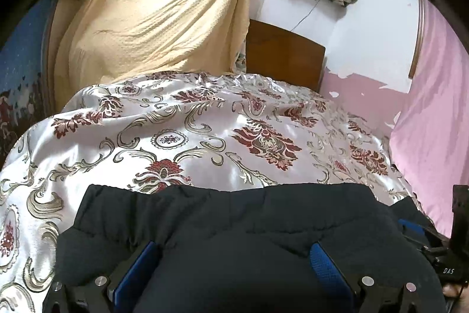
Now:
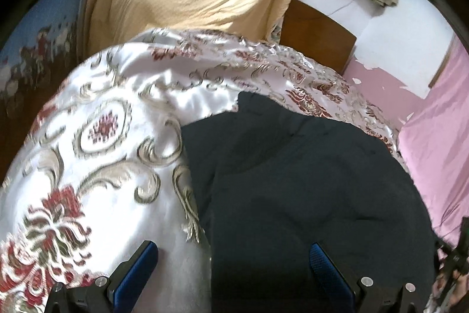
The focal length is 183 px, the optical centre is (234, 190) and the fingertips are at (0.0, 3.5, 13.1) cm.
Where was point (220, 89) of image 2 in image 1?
[128, 157]
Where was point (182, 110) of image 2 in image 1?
[72, 206]
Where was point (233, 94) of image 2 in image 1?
[142, 160]
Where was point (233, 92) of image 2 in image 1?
[145, 157]
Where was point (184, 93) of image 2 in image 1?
[86, 173]
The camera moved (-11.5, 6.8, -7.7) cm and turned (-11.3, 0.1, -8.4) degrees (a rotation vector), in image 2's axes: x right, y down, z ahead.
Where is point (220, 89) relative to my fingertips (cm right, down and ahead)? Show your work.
Match in image 1: (128, 157)
Lens distortion: too large to triangulate
Depth ≈ 28.7 cm
Right of the camera ≈ -2.3 cm
Down from the camera ≈ -17.9 cm
From the fingertips = (right, down, depth) − fingertips = (-2.3, -17.9, 28.7) − (0.0, 3.5, 13.1) = (-2.3, -21.4, 15.6) cm
If I closed now, would that point be between the fingertips? no
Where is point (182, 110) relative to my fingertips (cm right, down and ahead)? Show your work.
Match in image 1: (72, 206)
Lens distortion: too large to triangulate
Depth ≈ 22.0 cm
Right of the camera ≈ -6.8 cm
Down from the camera ≈ -10.7 cm
From the fingertips = (right, down, depth) − fingertips = (-6.8, -10.7, 22.0) − (0.0, 3.5, 13.1) = (-6.8, -14.2, 8.9) cm
If I closed now, would that point be between the fingertips? no
